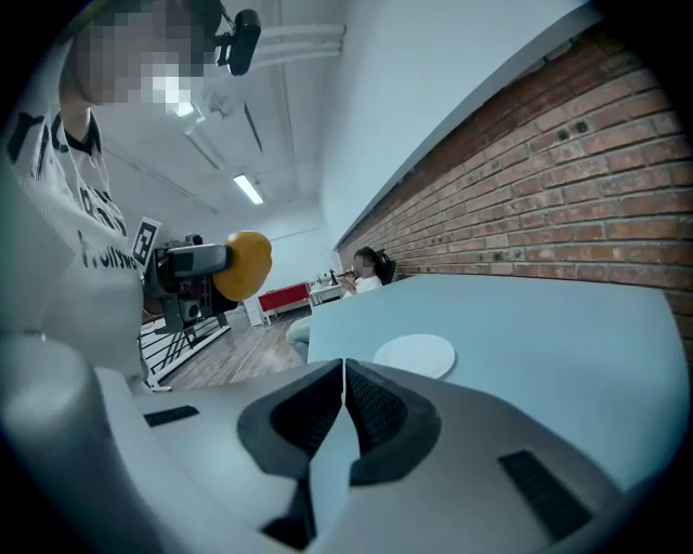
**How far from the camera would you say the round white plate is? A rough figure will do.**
Roughly 0.3 meters from the viewpoint.

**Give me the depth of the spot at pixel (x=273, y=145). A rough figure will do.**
2.1 meters.

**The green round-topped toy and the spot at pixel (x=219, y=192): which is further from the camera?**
This photo doesn't show any green round-topped toy.

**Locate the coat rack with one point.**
I don't see a coat rack.

